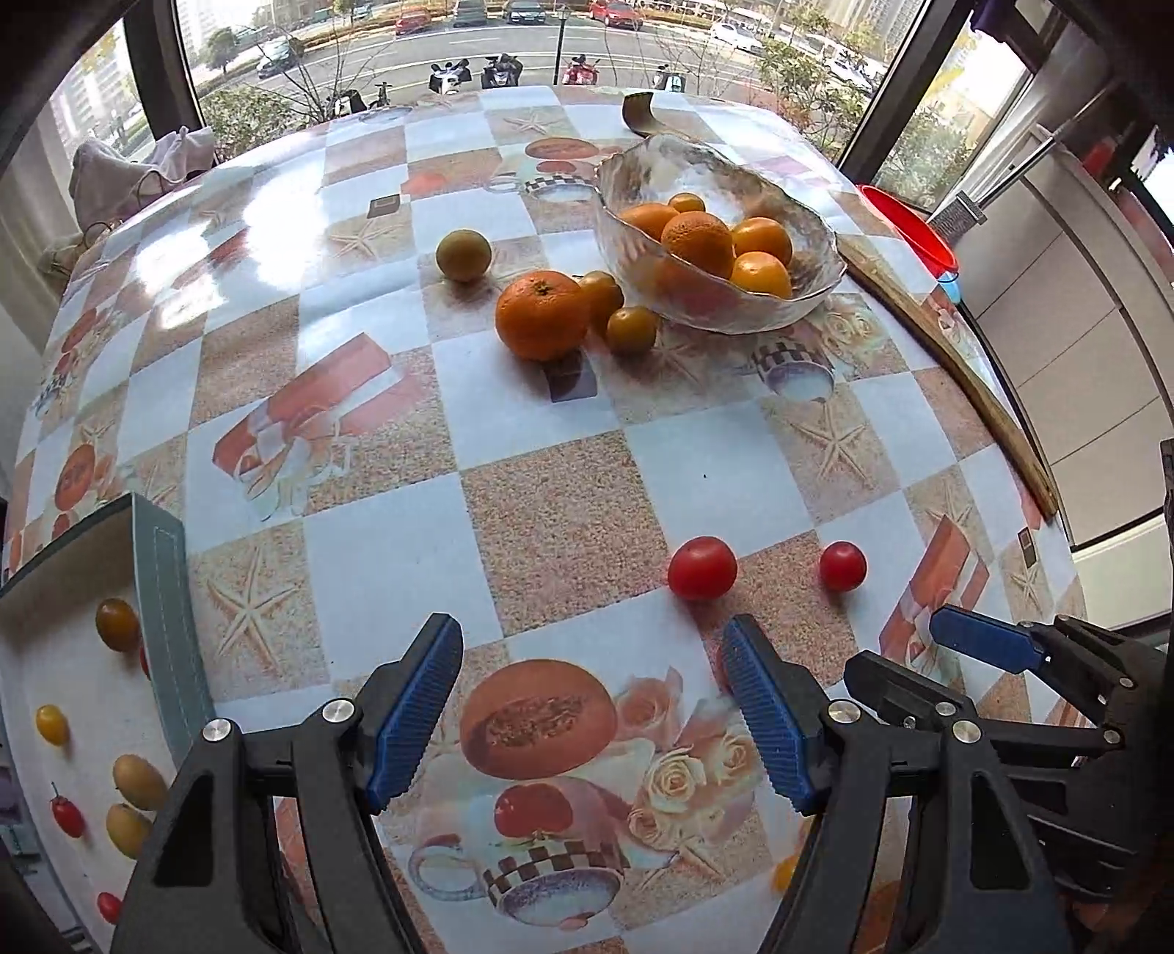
Q: The red tomato near (703, 571) — how wide is it in reality, in centimetres? Leave out the unit.
A: 2.4
